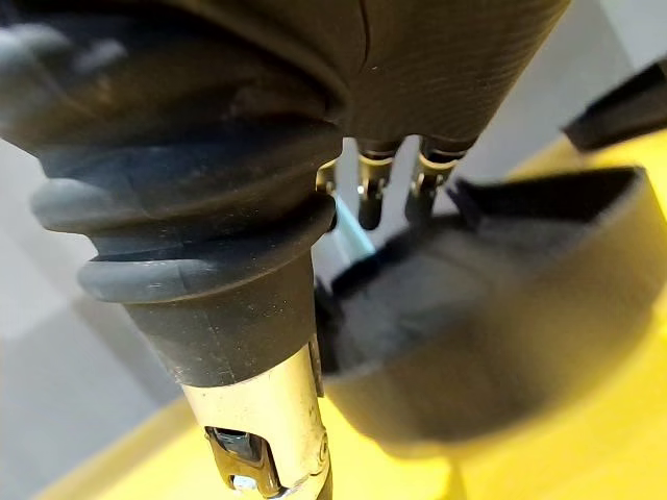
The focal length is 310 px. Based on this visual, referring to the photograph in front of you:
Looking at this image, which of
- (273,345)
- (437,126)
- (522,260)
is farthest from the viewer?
(522,260)

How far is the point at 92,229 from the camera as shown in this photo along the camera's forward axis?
5.3cm

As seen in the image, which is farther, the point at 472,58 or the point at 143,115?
the point at 472,58

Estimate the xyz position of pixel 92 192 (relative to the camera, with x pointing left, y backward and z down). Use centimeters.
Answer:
(3.6, -4.8, -1.1)

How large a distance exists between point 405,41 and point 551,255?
0.256ft

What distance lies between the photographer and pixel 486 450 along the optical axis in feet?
0.374

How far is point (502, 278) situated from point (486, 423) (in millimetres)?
67

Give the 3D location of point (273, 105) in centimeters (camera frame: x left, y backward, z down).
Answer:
(0.8, -5.1, -2.6)

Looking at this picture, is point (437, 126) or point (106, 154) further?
point (437, 126)

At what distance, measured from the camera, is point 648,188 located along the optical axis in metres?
0.101

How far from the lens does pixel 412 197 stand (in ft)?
0.548

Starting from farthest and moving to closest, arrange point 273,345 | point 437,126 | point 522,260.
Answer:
point 522,260 > point 437,126 > point 273,345

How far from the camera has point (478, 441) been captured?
115mm

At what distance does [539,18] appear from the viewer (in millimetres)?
61

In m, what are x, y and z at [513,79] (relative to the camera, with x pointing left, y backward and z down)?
(-0.046, -0.077, -0.045)

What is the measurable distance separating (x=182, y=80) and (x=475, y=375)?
4.68 inches

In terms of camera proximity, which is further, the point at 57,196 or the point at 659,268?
the point at 659,268

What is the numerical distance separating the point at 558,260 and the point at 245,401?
9.8 centimetres

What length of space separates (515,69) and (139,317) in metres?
0.097

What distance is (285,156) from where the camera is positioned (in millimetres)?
53

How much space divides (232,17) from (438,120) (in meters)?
0.062

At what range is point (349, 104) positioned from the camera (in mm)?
64

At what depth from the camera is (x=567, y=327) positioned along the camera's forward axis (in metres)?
0.103
